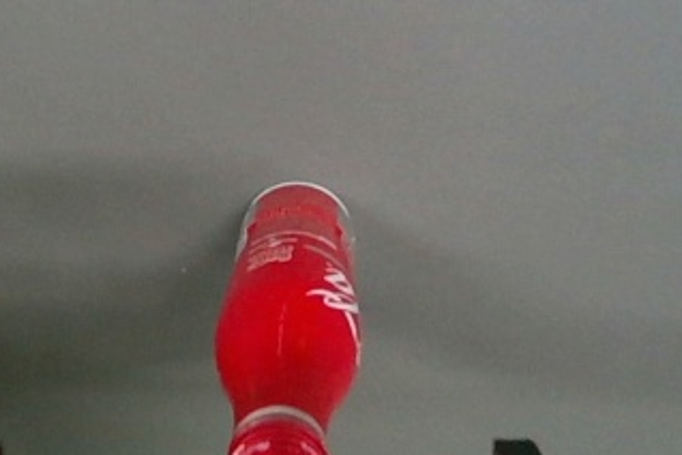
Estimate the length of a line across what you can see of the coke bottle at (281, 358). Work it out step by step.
Physical size ≈ 4.4 cm
Edges: (215, 358), (359, 358)
Size in the image = 359 − 215 = 144 px
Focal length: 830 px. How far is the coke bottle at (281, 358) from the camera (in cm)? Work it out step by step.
Depth = focal length × physical size ÷ size in the image = 830 × 4.4 ÷ 144 = 25.4 cm
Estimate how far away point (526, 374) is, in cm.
41.5
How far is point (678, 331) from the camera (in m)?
0.407
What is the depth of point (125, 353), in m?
0.412
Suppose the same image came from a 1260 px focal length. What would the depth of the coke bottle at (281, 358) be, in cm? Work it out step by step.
Depth = focal length × physical size ÷ size in the image = 1260 × 4.4 ÷ 144 = 38.5 cm
